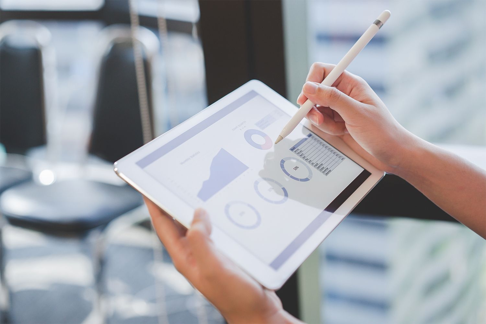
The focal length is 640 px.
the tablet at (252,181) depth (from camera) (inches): 24
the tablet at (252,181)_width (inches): 6
